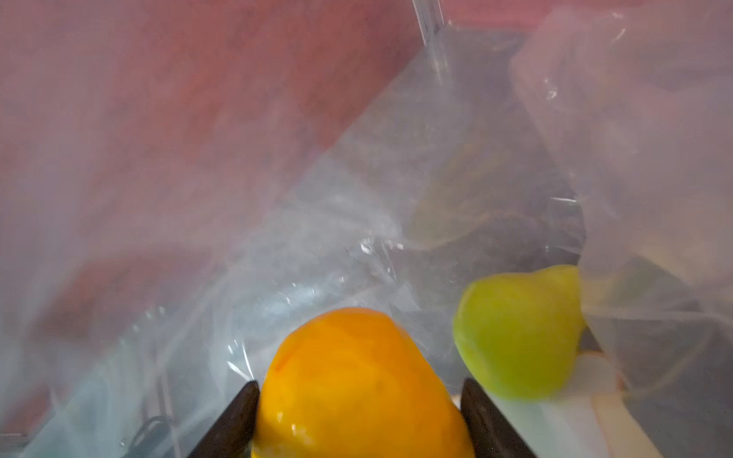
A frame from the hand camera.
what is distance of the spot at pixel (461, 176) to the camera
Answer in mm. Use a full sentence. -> The distance between the lens and the spot at pixel (461, 176) is 371 mm.
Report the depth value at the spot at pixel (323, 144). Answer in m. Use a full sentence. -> The distance between the lens and the spot at pixel (323, 144) is 0.583 m.
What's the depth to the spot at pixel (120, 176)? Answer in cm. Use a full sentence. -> The camera sees the spot at pixel (120, 176) at a depth of 41.2 cm.
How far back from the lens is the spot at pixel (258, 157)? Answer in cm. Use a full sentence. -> The distance from the camera to the spot at pixel (258, 157) is 51.7 cm.
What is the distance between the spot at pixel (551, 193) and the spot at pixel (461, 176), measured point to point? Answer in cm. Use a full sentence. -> From the spot at pixel (551, 193) to the spot at pixel (461, 176) it is 10.0 cm.
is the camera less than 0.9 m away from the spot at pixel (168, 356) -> yep
